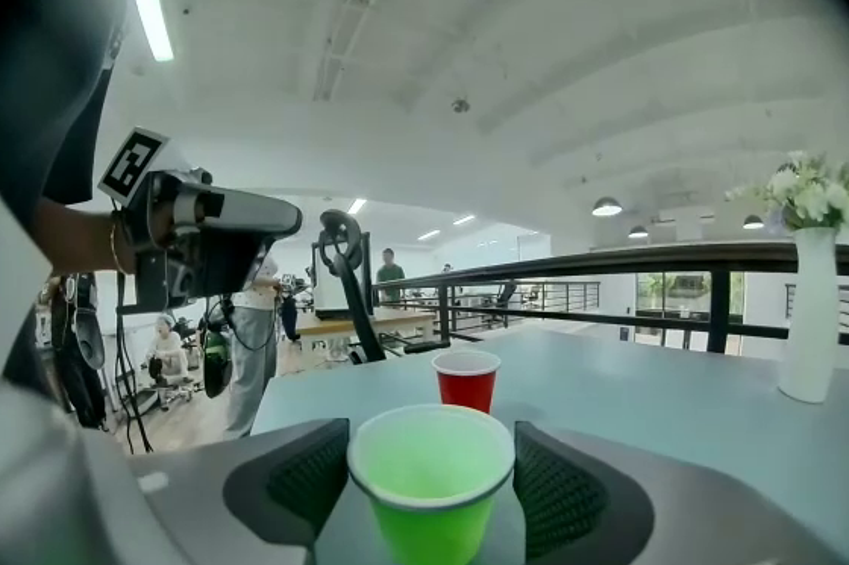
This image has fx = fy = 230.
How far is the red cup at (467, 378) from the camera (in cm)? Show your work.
True size ≈ 6.1 cm
Edge pixels: (435, 372), (494, 384)
Size in pixels = √((494 − 435)² + (384 − 372)²) = 60 px
Distance from the camera = focal length × true size / size in pixels = 230 × 6.1 / 60 = 23.4 cm
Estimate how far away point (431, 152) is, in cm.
301.6
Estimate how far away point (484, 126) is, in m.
3.126
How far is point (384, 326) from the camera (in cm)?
123.8
